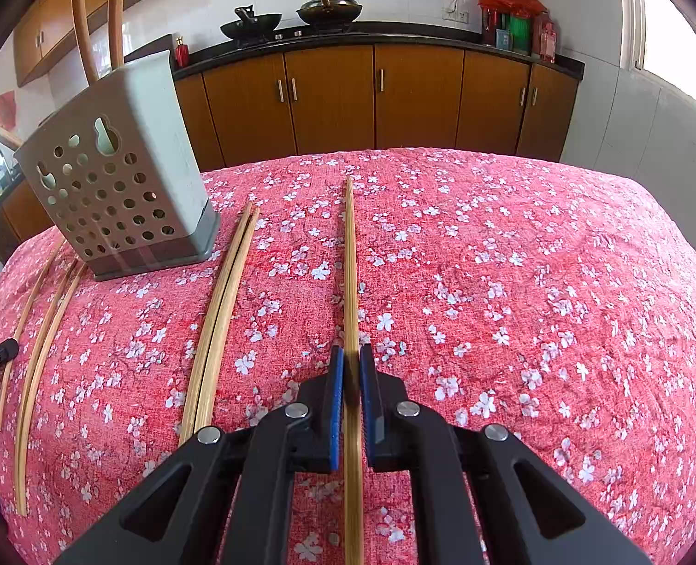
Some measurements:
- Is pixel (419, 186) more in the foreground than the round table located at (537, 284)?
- no
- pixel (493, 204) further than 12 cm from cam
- yes
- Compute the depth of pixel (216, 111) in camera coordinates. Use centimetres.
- 102.3 cm
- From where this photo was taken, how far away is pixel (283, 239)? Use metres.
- 0.186 m
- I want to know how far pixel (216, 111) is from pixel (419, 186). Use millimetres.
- 1245 mm
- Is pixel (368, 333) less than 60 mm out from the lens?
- no
